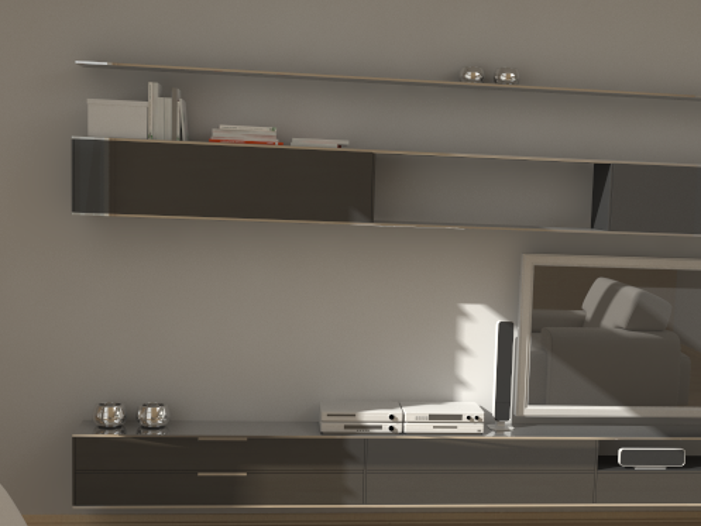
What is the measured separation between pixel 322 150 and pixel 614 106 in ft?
4.45

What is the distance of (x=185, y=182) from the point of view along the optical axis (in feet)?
17.0

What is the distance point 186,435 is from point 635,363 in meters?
2.00

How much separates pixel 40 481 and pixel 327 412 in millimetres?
1291

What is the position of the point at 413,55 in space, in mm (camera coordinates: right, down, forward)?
(279, -895, 5486)

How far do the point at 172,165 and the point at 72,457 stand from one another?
1.26 m

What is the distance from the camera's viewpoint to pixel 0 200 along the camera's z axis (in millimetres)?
5440

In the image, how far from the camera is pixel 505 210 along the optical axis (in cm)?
556

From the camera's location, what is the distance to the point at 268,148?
5.18 meters

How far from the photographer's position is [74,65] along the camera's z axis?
17.8 feet

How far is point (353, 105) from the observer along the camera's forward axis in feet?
18.0

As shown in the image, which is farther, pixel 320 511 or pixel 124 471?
pixel 320 511

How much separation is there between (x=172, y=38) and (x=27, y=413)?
171cm

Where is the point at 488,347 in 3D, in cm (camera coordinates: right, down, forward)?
(62, 38, 560)

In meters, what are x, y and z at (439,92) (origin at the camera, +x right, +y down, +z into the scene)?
(0.39, -0.74, 5.51)

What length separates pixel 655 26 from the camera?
5.54 m

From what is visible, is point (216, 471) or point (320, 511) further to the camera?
point (320, 511)

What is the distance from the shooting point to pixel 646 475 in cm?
538

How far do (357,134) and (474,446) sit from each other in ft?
4.73

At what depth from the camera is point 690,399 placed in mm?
5578
